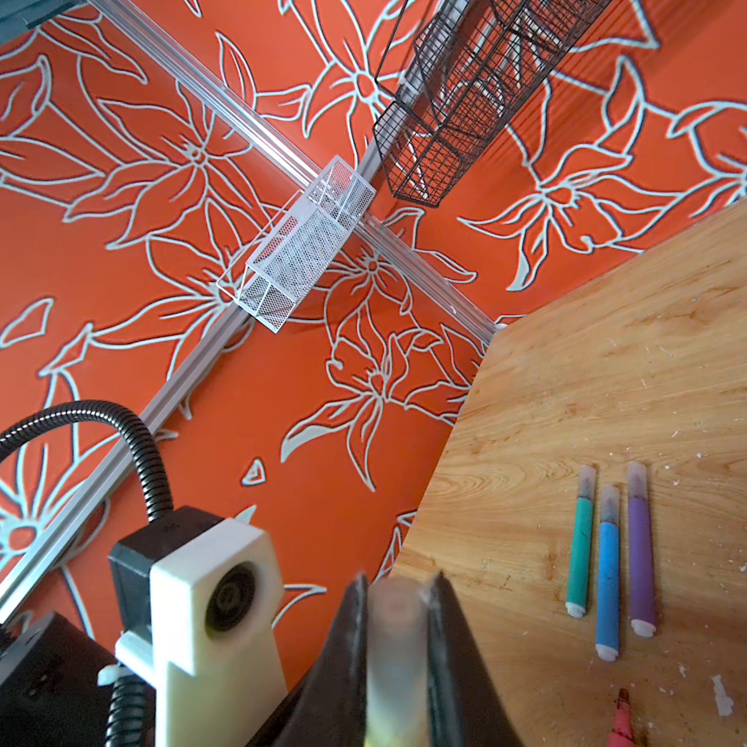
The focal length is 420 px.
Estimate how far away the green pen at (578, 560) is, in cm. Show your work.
Actual size ≈ 13.6 cm
Edges: (575, 617), (585, 465)
Size in the image = sqrt((585 - 575)^2 + (617 - 465)^2) = 152 px
Distance from the camera = focal length * actual size / size in the image = 420 * 13.6 / 152 = 37.6 cm
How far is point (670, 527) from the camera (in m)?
0.329
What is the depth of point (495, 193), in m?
0.676
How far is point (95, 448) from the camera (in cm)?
57.6
